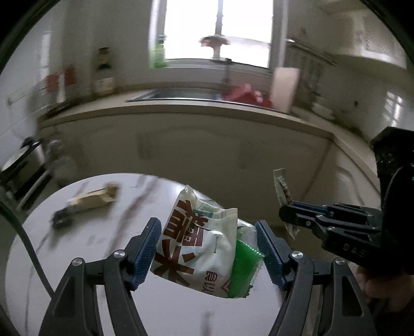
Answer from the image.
The cream kitchen counter at (x=207, y=111) and the crumpled white snack bag at (x=196, y=240): distance? A rough figure will do.
Answer:
0.63 metres
What is the depth value of the crumpled white snack bag at (x=196, y=240)? A rough figure will do.
Answer:
0.10 metres
Need to know if the brown paper wrapper at (x=90, y=200) is further from the camera than the spot at pixel (x=98, y=184). Return a boolean.
Answer:
false
Can you see whether the cream kitchen counter at (x=207, y=111) or the spot at pixel (x=152, y=48) is farther from the camera?
Answer:
the spot at pixel (x=152, y=48)
I'd like the distance from the camera to the spot at pixel (x=191, y=276). A rough figure will do.
Answer:
0.09 metres
